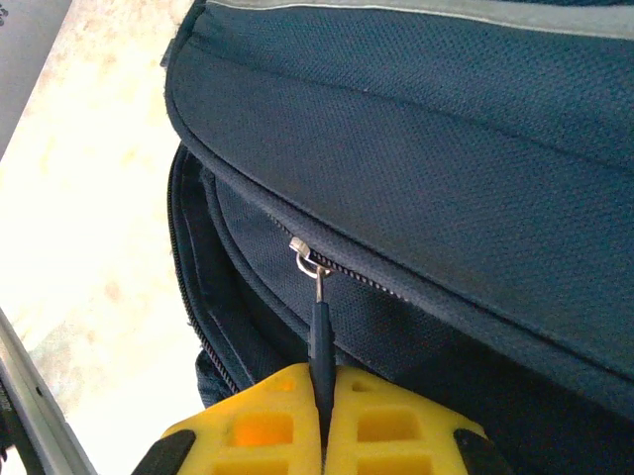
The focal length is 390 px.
Compute the depth difference, the tabletop at (90, 198) minus the spot at (539, 335). Report lengths in mm. Digits only. -> 275
From the camera's point of view, is the spot at (61, 27) or the student bag at (475, 148) farther away? -> spot at (61, 27)
The spot at (181, 434) further away than the spot at (206, 269)? -> No.
What's the camera depth reading for the spot at (436, 245) in mm? Digits only. -> 70
I need to know: is the spot at (22, 233) over 260 millimetres from the camera? -> Yes.
Report the point-to-point distance between the student bag at (475, 148) and the tabletop at (90, 198). Report lengths in mm. Digits only. -> 347
